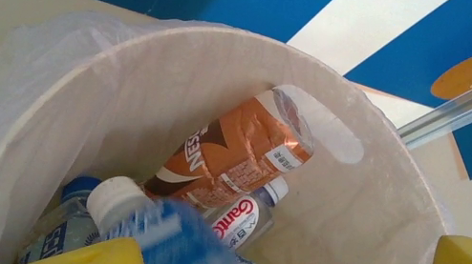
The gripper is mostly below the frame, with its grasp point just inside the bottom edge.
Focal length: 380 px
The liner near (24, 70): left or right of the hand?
left
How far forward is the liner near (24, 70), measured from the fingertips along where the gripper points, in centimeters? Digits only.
7.2
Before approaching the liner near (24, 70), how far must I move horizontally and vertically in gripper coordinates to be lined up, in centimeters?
10.5 to the left, then 2.4 up
